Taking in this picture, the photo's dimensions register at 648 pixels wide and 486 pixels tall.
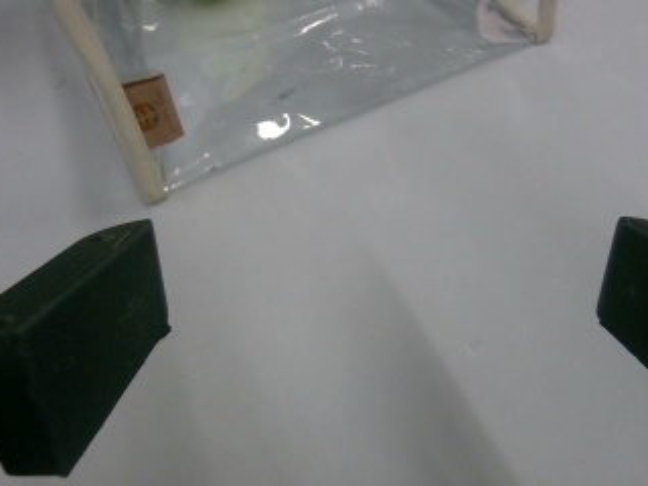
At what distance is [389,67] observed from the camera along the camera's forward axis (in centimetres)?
25.6

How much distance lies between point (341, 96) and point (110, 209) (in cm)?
13.4

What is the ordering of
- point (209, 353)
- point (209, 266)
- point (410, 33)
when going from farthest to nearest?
point (410, 33)
point (209, 266)
point (209, 353)

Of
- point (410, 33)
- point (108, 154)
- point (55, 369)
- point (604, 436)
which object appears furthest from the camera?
point (410, 33)

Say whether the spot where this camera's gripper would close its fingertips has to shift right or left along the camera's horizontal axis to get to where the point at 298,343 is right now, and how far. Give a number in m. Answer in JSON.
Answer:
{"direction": "left", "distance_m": 0.025}

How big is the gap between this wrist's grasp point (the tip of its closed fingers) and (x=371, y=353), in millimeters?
65

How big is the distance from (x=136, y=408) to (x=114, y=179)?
11.9 centimetres

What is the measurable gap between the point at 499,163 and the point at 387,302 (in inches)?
3.65

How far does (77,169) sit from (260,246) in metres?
0.114

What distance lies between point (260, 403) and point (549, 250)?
0.134 metres

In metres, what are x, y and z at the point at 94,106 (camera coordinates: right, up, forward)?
(-0.134, 0.080, 0.263)

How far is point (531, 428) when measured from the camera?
14.7 centimetres

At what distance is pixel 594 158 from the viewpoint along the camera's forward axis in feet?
0.674

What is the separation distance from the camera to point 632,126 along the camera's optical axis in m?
0.213

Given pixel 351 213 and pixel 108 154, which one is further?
pixel 108 154

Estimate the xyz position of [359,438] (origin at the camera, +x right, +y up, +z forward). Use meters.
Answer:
(0.012, -0.068, 0.152)

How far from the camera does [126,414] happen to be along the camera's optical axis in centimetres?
16.5

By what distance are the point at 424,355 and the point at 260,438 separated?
66 millimetres

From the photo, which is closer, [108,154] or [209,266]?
[209,266]

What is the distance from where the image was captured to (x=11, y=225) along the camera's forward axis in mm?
219

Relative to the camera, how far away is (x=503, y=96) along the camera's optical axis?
0.235 m

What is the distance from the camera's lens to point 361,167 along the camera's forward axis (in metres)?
0.217

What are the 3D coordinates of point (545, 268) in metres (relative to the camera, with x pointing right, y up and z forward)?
(0.093, -0.011, 0.178)

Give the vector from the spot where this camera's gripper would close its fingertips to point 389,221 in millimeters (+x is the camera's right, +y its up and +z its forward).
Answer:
(15, 18, 87)

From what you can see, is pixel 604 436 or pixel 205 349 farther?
pixel 205 349

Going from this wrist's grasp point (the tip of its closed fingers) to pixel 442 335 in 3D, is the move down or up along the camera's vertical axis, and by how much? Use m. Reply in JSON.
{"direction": "down", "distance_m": 0.027}

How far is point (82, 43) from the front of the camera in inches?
6.03
